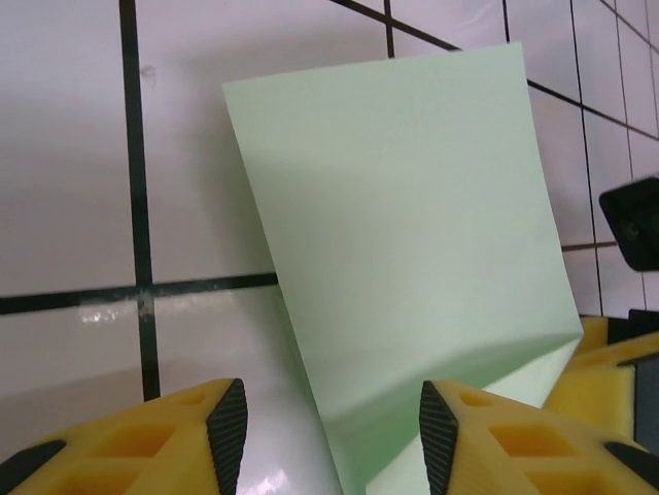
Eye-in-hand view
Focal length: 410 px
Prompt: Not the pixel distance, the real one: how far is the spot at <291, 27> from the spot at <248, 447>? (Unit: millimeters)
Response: 132 mm.

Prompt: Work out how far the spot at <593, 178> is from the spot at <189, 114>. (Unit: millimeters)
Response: 294 mm.

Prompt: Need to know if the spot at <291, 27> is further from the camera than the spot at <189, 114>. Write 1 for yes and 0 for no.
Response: 1

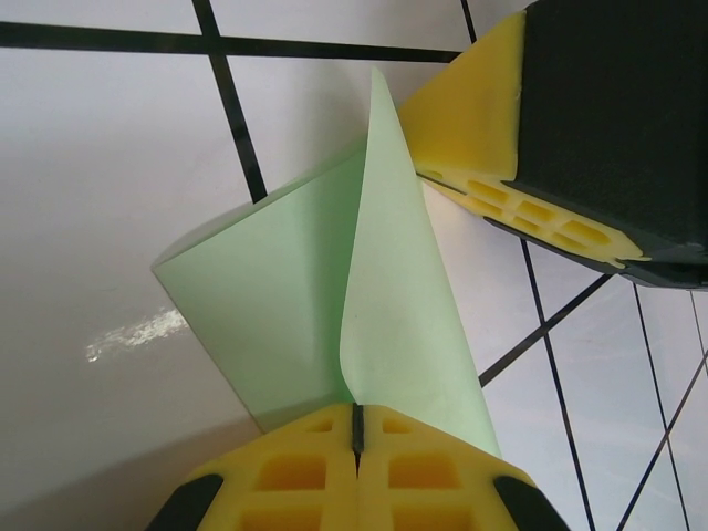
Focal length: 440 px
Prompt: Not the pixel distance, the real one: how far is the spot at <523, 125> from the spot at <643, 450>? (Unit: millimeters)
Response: 204 mm.

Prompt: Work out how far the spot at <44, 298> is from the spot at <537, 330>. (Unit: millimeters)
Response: 148 mm.

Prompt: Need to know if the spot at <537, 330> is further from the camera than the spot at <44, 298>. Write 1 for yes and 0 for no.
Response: 1

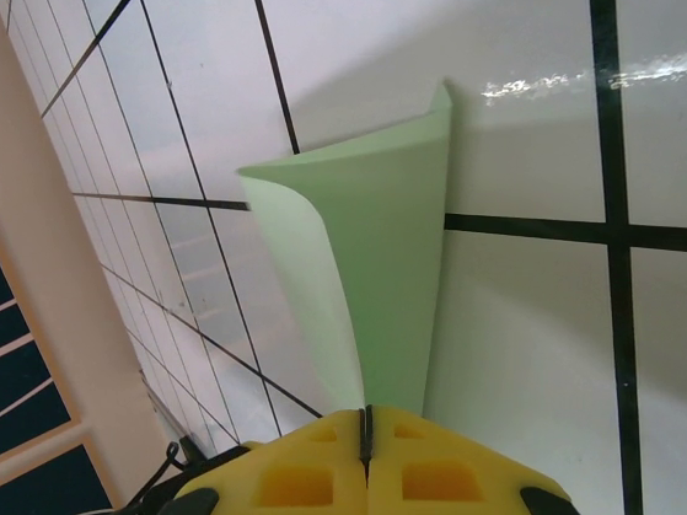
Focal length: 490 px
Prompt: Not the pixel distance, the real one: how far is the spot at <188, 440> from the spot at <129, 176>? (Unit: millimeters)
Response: 372 mm.

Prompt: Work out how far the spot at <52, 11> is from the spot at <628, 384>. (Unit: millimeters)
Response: 436 mm.

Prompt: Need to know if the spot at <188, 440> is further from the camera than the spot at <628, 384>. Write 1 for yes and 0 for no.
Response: 1

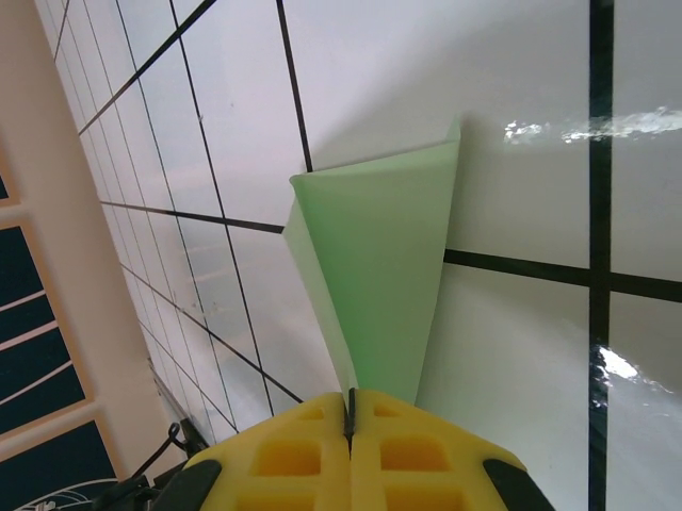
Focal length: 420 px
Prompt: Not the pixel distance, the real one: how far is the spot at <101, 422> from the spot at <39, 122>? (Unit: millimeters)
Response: 502 mm.

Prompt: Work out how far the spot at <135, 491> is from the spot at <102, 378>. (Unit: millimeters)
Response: 325 mm.

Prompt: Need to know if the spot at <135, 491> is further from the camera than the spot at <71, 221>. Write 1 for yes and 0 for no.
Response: 0

